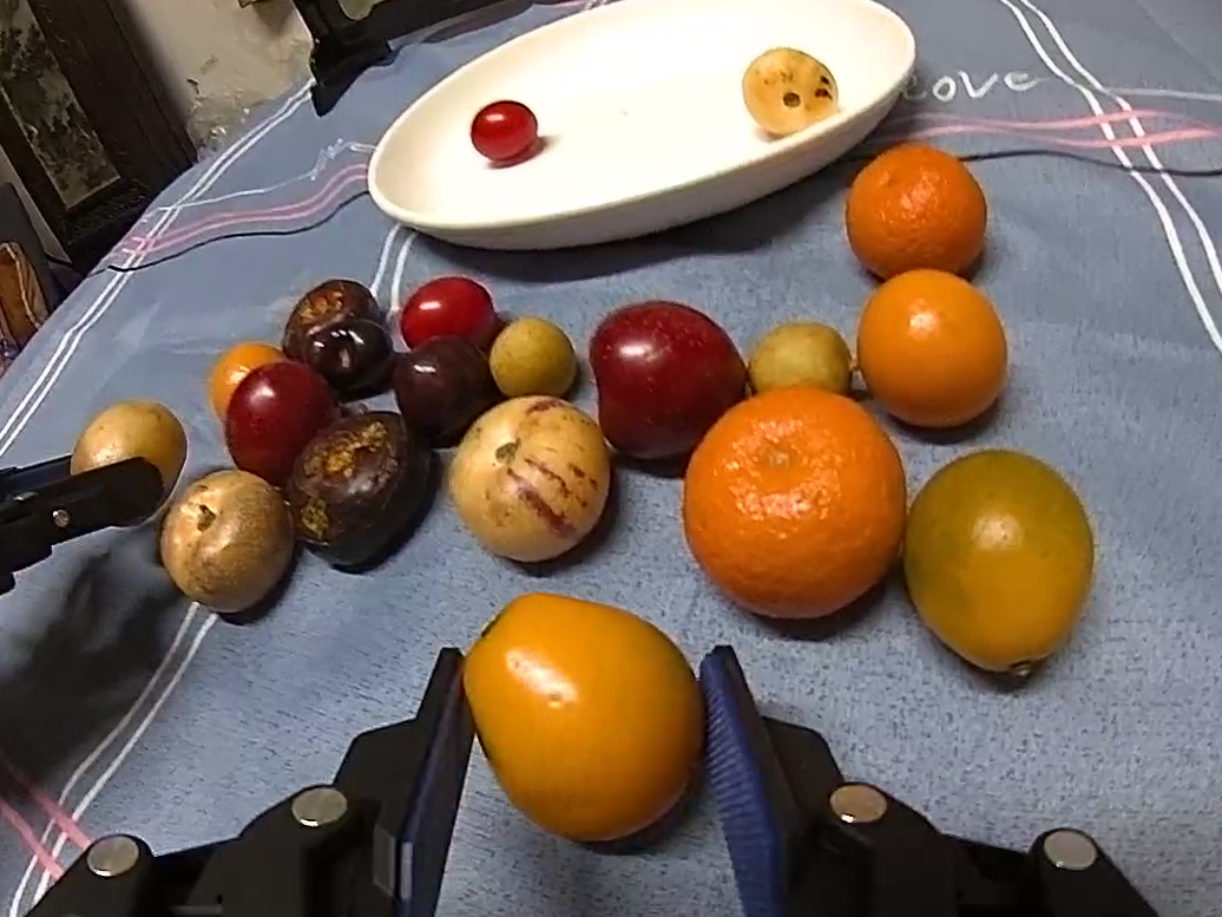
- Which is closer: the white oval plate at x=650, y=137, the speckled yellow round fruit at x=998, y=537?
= speckled yellow round fruit
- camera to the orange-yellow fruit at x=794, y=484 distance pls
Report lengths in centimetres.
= 12.8
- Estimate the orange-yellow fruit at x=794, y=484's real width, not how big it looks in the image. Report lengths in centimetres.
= 4.3
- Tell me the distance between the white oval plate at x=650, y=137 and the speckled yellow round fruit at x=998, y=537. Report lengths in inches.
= 9.9
